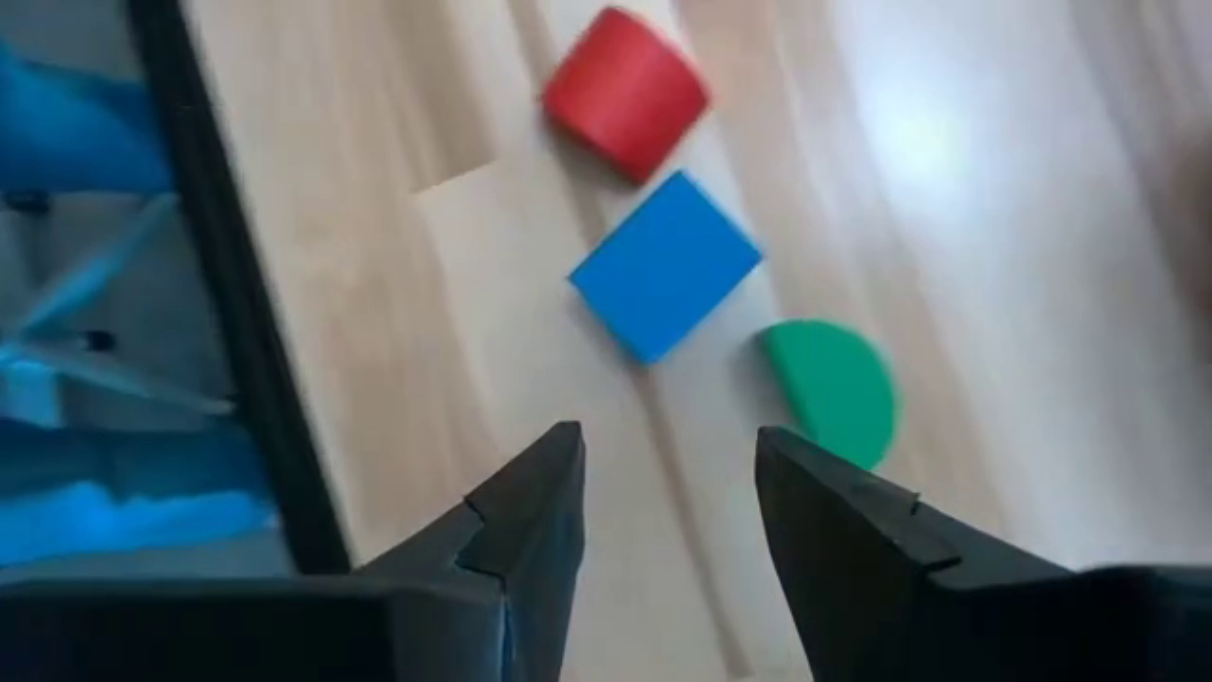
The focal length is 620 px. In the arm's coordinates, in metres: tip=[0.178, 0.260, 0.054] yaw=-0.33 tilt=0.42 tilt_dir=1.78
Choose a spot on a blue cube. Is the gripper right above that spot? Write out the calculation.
Blue cube: at (667, 264)
Spot straight below the gripper: (701, 414)
Gap right in the image ~ -0.006 m
Gap up in the image ~ 0.038 m
Image right, in the arm's axes = (cos(yaw), sin(yaw)) = (cos(-0.33), sin(-0.33)) = (0.946, -0.324)
Image up, in the arm's axes = (-sin(yaw), cos(yaw)) = (0.324, 0.946)
Move = gap right * image right + gap up * image up = -0.006 * (0.946, -0.324) + 0.038 * (0.324, 0.946) = (0.007, 0.038) m
Goal = tip + move = (0.178, 0.260) + (0.007, 0.038) = (0.185, 0.298) m
Distance to move = sqrt(0.007**2 + 0.038**2) = 0.039 m
Lined up (within 0.02 m)? 0.039 >= 0.02, so no
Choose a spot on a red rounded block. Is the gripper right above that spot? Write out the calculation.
Red rounded block: at (625, 89)
Spot straight below the gripper: (701, 414)
Gap right in the image ~ -0.016 m
Gap up in the image ~ 0.081 m
Image right, in the arm's axes = (cos(yaw), sin(yaw)) = (cos(-0.33), sin(-0.33)) = (0.946, -0.324)
Image up, in the arm's axes = (-sin(yaw), cos(yaw)) = (0.324, 0.946)
Move = gap right * image right + gap up * image up = -0.016 * (0.946, -0.324) + 0.081 * (0.324, 0.946) = (0.011, 0.082) m
Goal = tip + move = (0.178, 0.260) + (0.011, 0.082) = (0.189, 0.342) m
Distance to move = sqrt(0.011**2 + 0.082**2) = 0.083 m
Lined up (within 0.02 m)? 0.083 >= 0.02, so no
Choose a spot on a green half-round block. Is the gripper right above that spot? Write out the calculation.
Green half-round block: at (830, 389)
Spot straight below the gripper: (701, 414)
Gap right in the image ~ 0.031 m
Gap up in the image ~ 0.009 m
Image right, in the arm's axes = (cos(yaw), sin(yaw)) = (cos(-0.33), sin(-0.33)) = (0.946, -0.324)
Image up, in the arm's axes = (-sin(yaw), cos(yaw)) = (0.324, 0.946)
Move = gap right * image right + gap up * image up = 0.031 * (0.946, -0.324) + 0.009 * (0.324, 0.946) = (0.032, -0.002) m
Goal = tip + move = (0.178, 0.260) + (0.032, -0.002) = (0.210, 0.258) m
Distance to move = sqrt(0.032**2 + (-0.002)**2) = 0.032 m
Lined up (within 0.02 m)? 0.032 >= 0.02, so no
